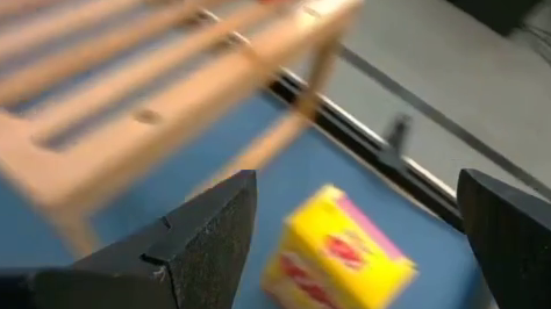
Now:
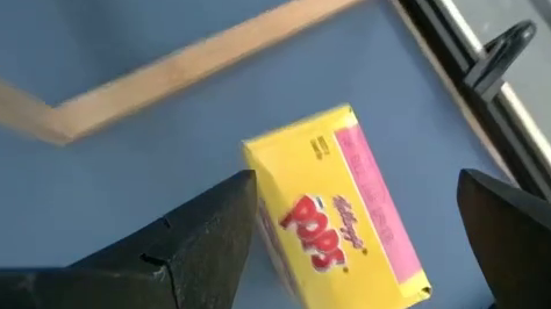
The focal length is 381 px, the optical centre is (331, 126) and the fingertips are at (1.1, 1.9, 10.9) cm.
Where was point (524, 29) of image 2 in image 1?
[404, 119]
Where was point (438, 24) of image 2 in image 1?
[352, 133]
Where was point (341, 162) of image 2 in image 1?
[342, 213]
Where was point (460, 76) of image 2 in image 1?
[378, 161]
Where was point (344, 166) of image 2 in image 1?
[344, 215]
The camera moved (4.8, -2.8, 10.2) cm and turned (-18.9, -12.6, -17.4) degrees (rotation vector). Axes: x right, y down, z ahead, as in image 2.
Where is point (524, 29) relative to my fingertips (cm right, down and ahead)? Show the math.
Same point in image 1: (404, 119)
Lens distortion: small
Corrected for the turn = (404, 119) rotated by (18.9, 12.6, 17.4) degrees = (522, 24)
Disparity in y = 24 - 29 = -5 px, too small to triangulate
Estimated depth ≈ 25.7 cm
Right of the camera ≈ 13.2 cm
Down from the camera ≈ -6.6 cm
Offset = (right, down, depth) - fingertips = (13.2, -6.6, 25.7) - (1.1, 1.9, 10.9) = (12.1, -8.5, 14.8) cm
Would closing now pinch that exact spot? no
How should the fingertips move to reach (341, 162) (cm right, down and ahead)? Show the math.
Same point in image 1: (342, 213)
Lens distortion: small
Corrected for the turn = (342, 213) rotated by (18.9, 12.6, 17.4) degrees = (418, 100)
Disparity in x = 418 - 341 = 77 px
Pixels from centre = 418 - 331 = 87 px
Depth = (focal length × move right - pixels from centre × move ahead) / disparity = (381 × 4.8 - 87 × 10.2) / 77 = (1828.8 - 887.4) / 77 = 941.4 / 77 = 12.2 cm
Right of the camera = (x - centre x) × depth / focal length = (341 - 331) × 12.2 / 381 = 0.3 cm
Down from the camera = (y - centre y) × depth / focal length = (162 - 126) × 12.2 / 381 = 1.2 cm
Offset = (right, down, depth) - fingertips = (0.3, 1.2, 12.2) - (1.1, 1.9, 10.9) = (-0.8, -0.7, 1.3) cm
Would closing now pinch that exact spot? maybe
